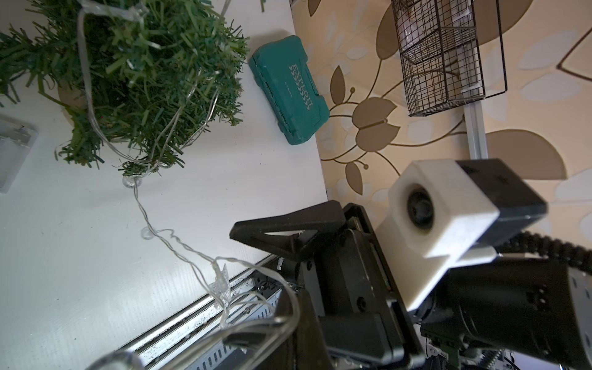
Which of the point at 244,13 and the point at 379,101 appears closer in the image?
the point at 244,13

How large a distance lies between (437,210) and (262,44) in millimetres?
619

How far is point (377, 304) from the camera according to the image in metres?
0.113

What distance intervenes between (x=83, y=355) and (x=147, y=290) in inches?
3.67

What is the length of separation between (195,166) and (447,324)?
1.404 feet

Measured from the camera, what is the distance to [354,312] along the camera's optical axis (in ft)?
0.396

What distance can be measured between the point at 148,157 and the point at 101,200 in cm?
21.6

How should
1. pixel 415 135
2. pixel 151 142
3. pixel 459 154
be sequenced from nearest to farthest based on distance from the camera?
pixel 151 142
pixel 459 154
pixel 415 135

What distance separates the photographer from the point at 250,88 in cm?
52.1

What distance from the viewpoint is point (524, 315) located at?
133 mm

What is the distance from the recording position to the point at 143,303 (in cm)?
33.4

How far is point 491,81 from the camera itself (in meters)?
0.443

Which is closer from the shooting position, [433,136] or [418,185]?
[418,185]

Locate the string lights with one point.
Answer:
(150, 232)

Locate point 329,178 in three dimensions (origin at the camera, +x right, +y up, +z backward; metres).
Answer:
(0.130, 0.023, -0.782)

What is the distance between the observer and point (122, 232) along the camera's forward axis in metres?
0.322

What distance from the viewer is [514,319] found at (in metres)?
0.136

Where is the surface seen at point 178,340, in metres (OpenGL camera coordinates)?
(-0.205, -0.256, -0.362)
